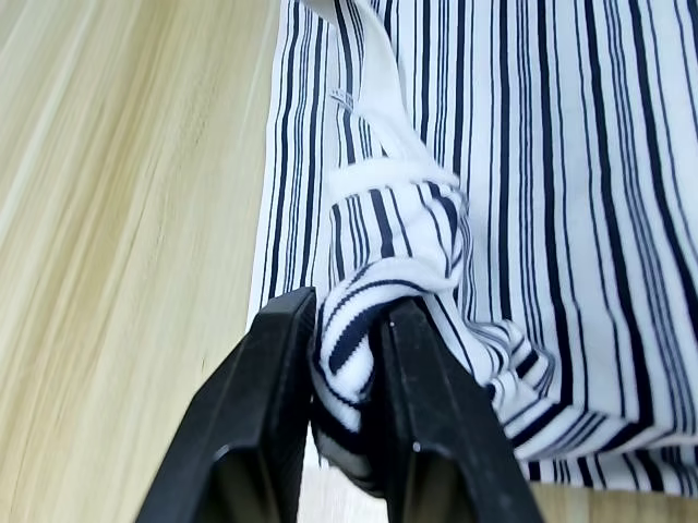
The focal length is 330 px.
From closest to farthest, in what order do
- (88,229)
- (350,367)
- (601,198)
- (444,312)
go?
1. (350,367)
2. (444,312)
3. (601,198)
4. (88,229)

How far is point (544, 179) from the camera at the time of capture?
0.137 m

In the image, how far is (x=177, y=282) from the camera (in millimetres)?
189

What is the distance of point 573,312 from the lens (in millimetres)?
122

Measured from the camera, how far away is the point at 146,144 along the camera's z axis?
226 millimetres

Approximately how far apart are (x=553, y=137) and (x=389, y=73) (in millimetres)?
85

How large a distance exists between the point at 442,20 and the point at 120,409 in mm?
267

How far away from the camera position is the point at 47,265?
0.222 meters

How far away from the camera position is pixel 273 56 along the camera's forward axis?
0.211 m

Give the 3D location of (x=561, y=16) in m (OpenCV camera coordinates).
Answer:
(0.097, -0.123, 0.152)

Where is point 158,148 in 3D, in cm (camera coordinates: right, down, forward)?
(-13.0, -8.8, 22.2)

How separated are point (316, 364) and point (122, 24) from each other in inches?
14.20

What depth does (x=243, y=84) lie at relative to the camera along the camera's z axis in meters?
0.214

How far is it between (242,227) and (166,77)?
147 millimetres

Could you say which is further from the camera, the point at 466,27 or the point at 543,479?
the point at 466,27

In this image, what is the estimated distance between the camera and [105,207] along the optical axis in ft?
0.726

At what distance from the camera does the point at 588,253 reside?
126mm

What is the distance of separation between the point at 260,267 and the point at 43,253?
174 mm

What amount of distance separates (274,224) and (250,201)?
2.4cm

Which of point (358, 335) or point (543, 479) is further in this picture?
point (543, 479)

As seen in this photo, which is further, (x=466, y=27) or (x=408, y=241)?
(x=466, y=27)

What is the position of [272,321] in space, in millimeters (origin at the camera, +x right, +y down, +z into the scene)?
(-16, 9, 67)

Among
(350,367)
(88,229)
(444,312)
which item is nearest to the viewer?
(350,367)
